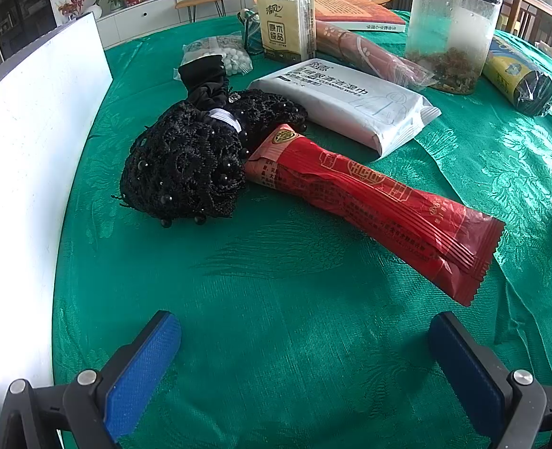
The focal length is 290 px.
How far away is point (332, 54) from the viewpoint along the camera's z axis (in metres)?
0.248

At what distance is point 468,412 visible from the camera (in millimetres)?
61

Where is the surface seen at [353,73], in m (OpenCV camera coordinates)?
(0.058, -0.117, 0.199)

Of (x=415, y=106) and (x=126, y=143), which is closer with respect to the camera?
(x=415, y=106)

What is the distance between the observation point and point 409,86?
197 millimetres

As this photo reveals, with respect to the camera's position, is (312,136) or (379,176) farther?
(312,136)

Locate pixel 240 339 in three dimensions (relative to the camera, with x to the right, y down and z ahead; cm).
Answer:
(-1.4, 4.5, 10.9)

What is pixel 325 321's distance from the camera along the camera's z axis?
0.363ft

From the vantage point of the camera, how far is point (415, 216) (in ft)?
0.348

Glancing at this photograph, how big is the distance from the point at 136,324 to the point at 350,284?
9.6 centimetres

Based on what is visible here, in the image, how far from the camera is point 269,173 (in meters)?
0.139

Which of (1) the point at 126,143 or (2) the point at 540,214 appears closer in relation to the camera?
(2) the point at 540,214

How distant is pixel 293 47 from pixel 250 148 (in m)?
0.151

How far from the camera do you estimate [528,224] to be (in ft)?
0.417

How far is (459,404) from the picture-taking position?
8.2 centimetres

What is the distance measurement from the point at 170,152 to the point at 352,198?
81 mm

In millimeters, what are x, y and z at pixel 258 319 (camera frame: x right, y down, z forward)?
(-7, 38, 114)

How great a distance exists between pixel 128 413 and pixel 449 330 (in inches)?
4.22

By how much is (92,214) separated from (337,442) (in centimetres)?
17.5

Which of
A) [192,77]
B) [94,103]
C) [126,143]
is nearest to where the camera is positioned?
[192,77]

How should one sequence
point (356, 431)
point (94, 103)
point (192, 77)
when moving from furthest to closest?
1. point (94, 103)
2. point (192, 77)
3. point (356, 431)

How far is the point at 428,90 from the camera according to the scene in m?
0.216

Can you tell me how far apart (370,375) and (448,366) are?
0.097 ft
